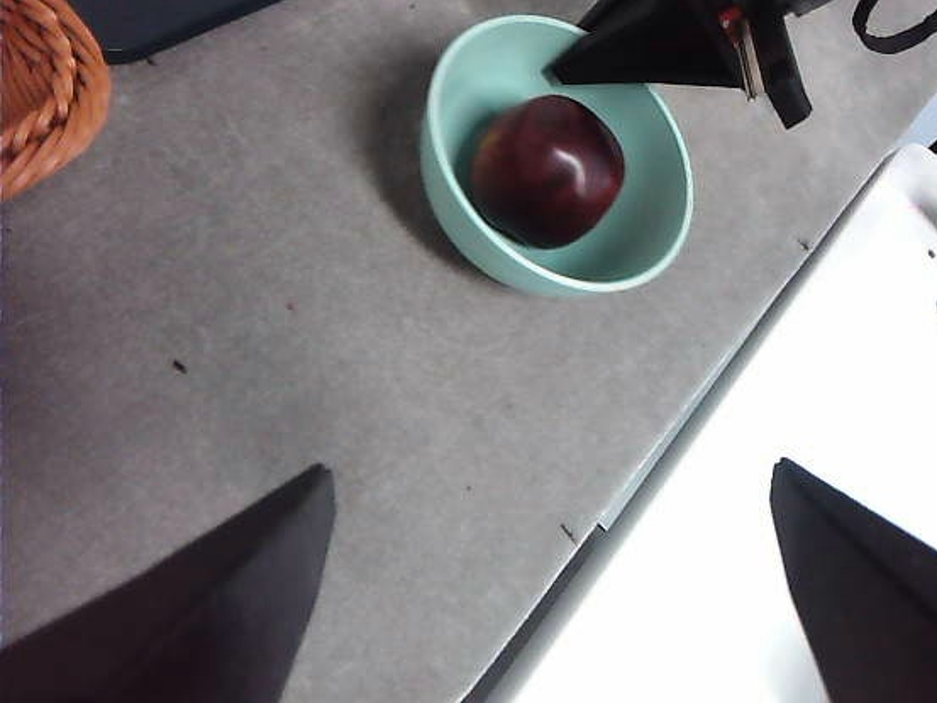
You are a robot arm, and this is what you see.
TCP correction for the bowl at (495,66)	left 2.7 centimetres, then up 4.8 centimetres
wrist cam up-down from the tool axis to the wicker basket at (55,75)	up 5.3 centimetres
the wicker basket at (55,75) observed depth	22.2 centimetres
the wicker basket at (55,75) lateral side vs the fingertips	left
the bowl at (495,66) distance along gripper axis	24.4 centimetres
